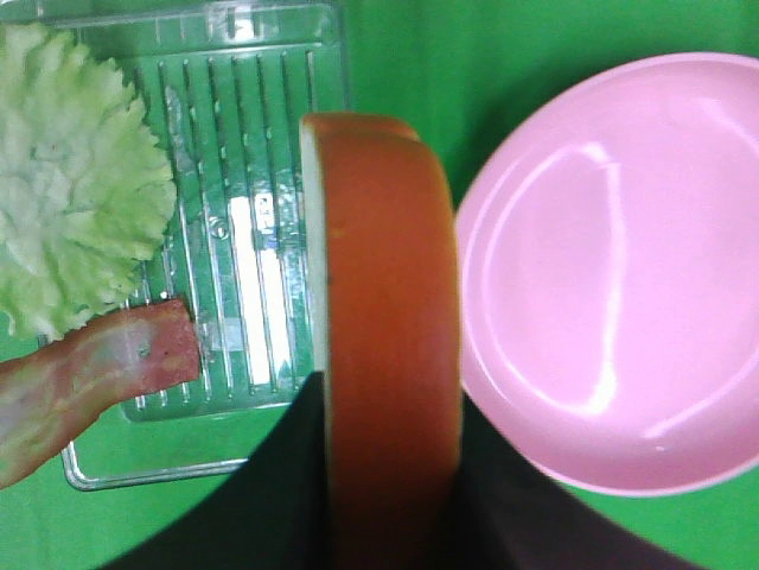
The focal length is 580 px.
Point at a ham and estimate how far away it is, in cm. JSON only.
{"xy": [138, 350], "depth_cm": 28.4}
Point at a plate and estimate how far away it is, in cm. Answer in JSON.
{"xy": [607, 225], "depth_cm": 28.8}
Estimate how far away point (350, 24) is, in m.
0.27
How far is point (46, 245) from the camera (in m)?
0.23
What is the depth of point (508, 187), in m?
0.27
